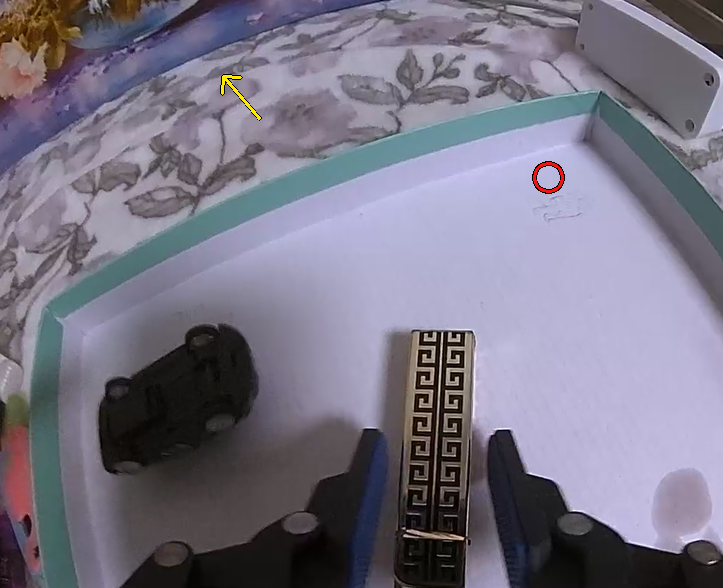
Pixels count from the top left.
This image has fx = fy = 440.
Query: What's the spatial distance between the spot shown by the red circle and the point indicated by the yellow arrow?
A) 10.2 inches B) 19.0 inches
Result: A)
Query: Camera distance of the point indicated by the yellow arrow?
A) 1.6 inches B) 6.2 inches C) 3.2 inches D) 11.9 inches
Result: D)
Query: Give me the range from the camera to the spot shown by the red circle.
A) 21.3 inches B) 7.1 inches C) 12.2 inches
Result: B)
